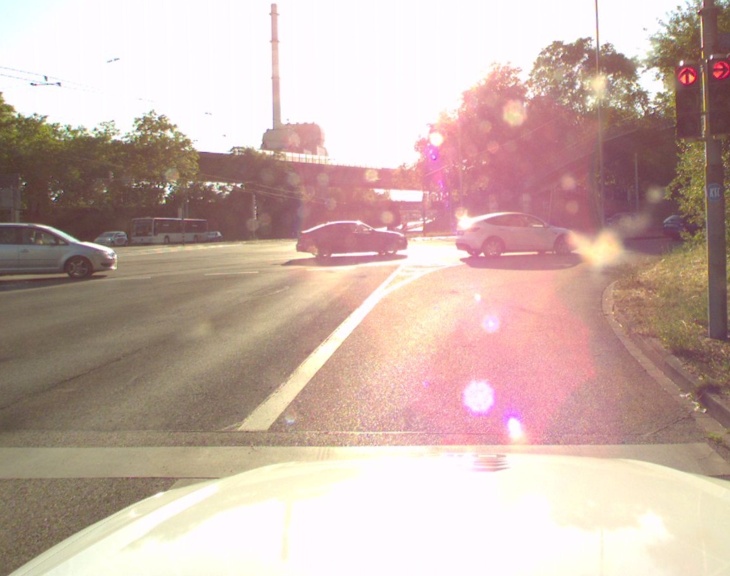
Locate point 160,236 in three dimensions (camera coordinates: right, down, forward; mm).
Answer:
(-20857, -5648, 69116)

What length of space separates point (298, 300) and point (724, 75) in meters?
8.42

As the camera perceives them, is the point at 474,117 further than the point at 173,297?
Yes

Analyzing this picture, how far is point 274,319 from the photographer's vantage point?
392 inches

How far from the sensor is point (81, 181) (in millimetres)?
77233

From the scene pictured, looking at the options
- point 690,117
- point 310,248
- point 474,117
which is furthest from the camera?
point 474,117

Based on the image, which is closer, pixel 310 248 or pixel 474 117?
pixel 310 248

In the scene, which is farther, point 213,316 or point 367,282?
point 367,282

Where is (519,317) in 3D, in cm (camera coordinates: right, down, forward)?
(236, 43, 930)

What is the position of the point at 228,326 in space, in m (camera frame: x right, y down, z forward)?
(-1.91, 0.51, 9.65)

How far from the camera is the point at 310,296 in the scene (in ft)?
42.7

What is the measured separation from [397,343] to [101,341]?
403 centimetres

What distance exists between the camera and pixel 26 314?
471 inches

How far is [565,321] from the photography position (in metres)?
8.84

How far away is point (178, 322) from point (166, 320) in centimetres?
46

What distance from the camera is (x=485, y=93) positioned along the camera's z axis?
247ft

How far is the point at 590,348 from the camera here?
705 centimetres

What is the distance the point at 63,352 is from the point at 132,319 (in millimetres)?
2696

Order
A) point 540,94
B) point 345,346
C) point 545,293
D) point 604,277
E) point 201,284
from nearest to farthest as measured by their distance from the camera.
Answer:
point 345,346
point 545,293
point 604,277
point 201,284
point 540,94

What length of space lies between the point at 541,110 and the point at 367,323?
215ft

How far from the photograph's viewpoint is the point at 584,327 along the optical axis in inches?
328

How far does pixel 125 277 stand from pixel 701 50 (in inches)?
681

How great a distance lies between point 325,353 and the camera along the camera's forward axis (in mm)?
7512
